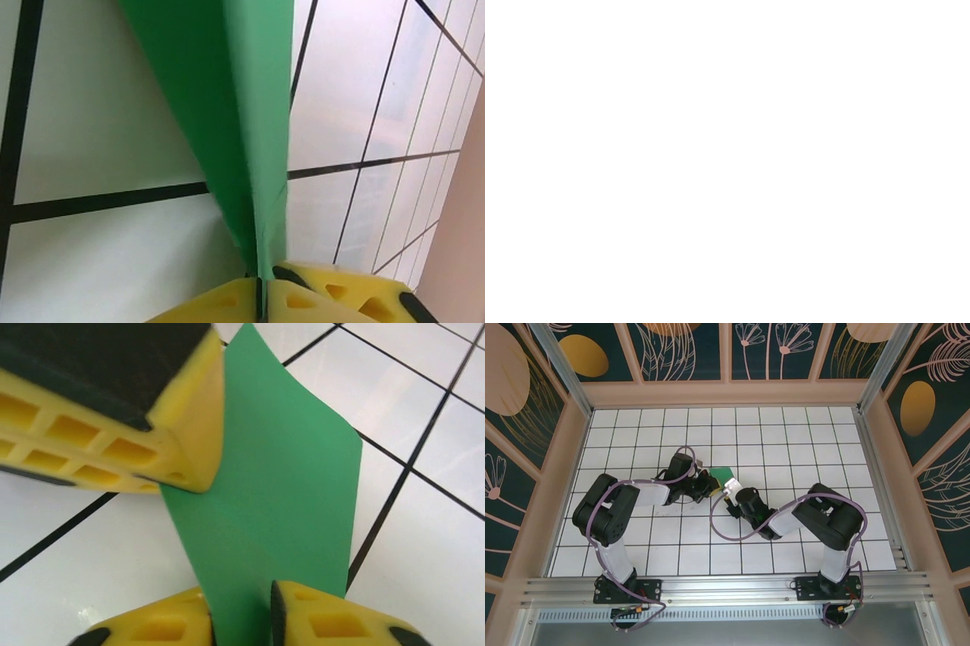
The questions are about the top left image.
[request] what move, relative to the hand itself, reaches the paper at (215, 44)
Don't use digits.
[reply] zero inches left, then two inches up, then one inch forward
